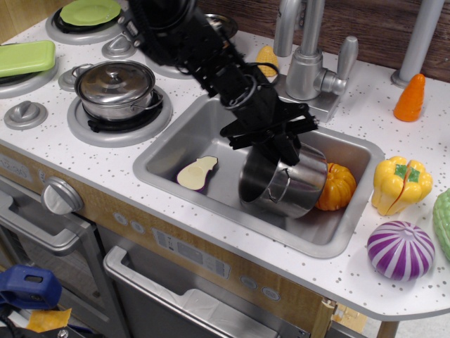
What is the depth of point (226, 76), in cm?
37.6
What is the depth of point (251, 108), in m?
0.40
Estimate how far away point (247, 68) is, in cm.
38.9
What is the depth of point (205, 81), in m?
0.39
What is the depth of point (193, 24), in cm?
31.0
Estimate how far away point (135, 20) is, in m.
0.29
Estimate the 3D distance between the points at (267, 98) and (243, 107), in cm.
3.5
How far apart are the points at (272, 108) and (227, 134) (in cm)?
5.5
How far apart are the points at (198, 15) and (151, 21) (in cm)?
5.8
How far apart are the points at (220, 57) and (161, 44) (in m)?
0.08
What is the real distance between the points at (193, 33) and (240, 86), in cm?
8.1
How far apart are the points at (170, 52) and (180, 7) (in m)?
0.05
